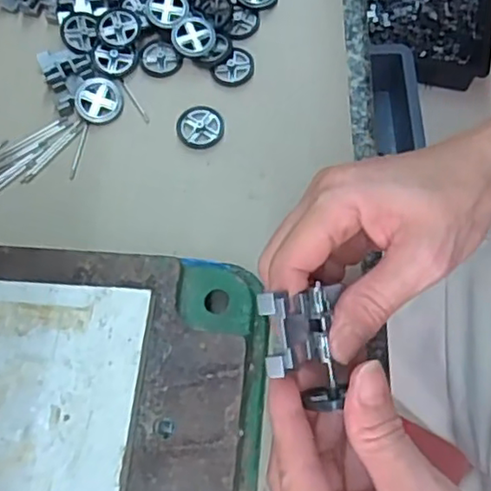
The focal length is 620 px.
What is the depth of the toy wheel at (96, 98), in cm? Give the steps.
Endpoints: (73, 101), (124, 101)
Real span ≈ 3.1 cm
Span in pixels = 124 - 73 = 51 px
Distance from the camera = focal length · real span / span in pixels = 620 · 3.1 / 51 = 37.7 cm
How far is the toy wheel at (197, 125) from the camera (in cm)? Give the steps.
Endpoints: (176, 128), (224, 128)
Real span ≈ 2.9 cm
Span in pixels = 224 - 176 = 48 px
Distance from the camera = focal length · real span / span in pixels = 620 · 2.9 / 48 = 37.5 cm
